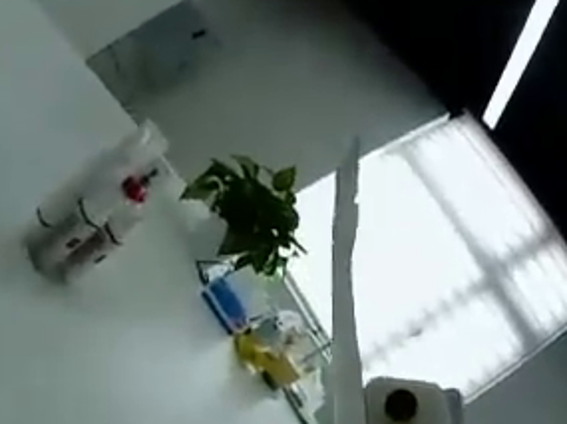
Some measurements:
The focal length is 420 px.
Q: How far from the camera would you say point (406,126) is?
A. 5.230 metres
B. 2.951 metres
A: B.
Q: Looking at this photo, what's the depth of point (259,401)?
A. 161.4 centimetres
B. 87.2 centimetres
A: B.
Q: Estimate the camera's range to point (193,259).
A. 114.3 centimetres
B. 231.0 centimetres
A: A.
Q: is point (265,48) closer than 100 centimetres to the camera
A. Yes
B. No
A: B.
